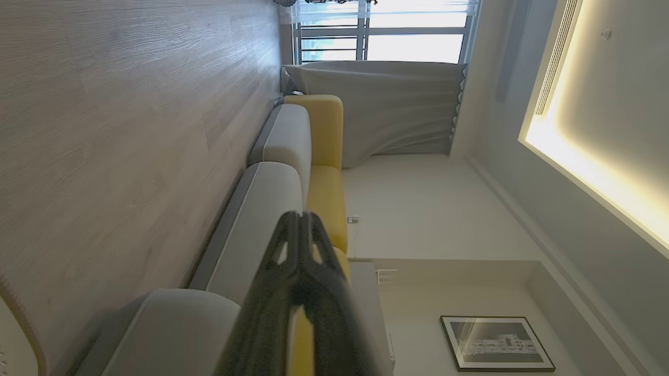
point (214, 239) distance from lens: 1255 millimeters.
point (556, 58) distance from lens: 3015 millimeters.
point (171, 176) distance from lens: 995 millimeters.
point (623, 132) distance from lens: 2492 millimeters.
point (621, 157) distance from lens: 2505 millimeters.
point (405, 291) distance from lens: 2587 millimeters.
